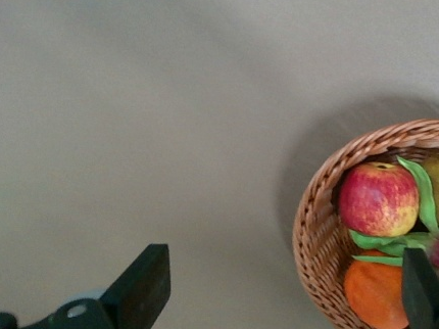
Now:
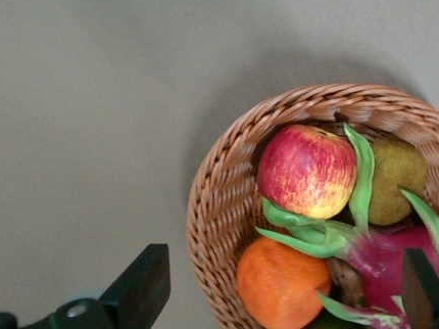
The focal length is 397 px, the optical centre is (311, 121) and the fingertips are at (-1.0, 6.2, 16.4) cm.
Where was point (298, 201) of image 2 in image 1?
[379, 228]
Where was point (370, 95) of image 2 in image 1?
[412, 129]
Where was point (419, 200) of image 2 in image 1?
out of view
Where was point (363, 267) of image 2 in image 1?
out of view
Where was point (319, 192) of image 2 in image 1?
[394, 217]
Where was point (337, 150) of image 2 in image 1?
[398, 179]
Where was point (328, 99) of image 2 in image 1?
[380, 142]
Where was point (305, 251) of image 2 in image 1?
[395, 264]
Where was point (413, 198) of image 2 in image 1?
out of view
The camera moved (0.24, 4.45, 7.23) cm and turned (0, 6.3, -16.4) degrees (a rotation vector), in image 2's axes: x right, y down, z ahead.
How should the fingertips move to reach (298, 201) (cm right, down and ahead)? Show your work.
Same point in image 1: (379, 228)
Lens distortion: small
Corrected for the turn = (379, 228) rotated by (0, -6.3, 16.4) degrees = (303, 236)
Disparity in y = 236 - 201 = 35 px
Pixels from centre = 236 - 121 = 115 px
Depth = (focal length × move down - pixels from centre × move ahead) / disparity = (397 × 4.45 - 115 × 7.23) / 35 = (1766.65 - 831.45) / 35 = 935.2 / 35 = 26.7 cm
Right of the camera = (x - centre x) × depth / focal length = (298 - 311) × 26.7 / 397 = -0.9 cm
Down from the camera = (y - centre y) × depth / focal length = (201 - 121) × 26.7 / 397 = 5.4 cm
From the fingertips = (right, down, depth) - fingertips = (-0.9, 5.4, 26.7) - (-1.0, 6.2, 16.4) = (0.1, -0.8, 10.3) cm
Would the fingertips close on that exact spot? no
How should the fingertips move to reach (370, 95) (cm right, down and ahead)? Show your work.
Same point in image 1: (412, 129)
Lens distortion: small
Corrected for the turn = (412, 129) rotated by (0, -6.3, 16.4) degrees = (361, 150)
Disparity in y = 150 - 95 = 55 px
Pixels from centre = 150 - 121 = 29 px
Depth = (focal length × move down - pixels from centre × move ahead) / disparity = (397 × 4.45 - 29 × 7.23) / 55 = (1766.65 - 209.67) / 55 = 1556.98 / 55 = 28.3 cm
Right of the camera = (x - centre x) × depth / focal length = (370 - 311) × 28.3 / 397 = 4.2 cm
Down from the camera = (y - centre y) × depth / focal length = (95 - 121) × 28.3 / 397 = -1.9 cm
From the fingertips = (right, down, depth) - fingertips = (4.2, -1.9, 28.3) - (-1.0, 6.2, 16.4) = (5.2, -8.1, 11.9) cm
Would the fingertips close on that exact spot? no
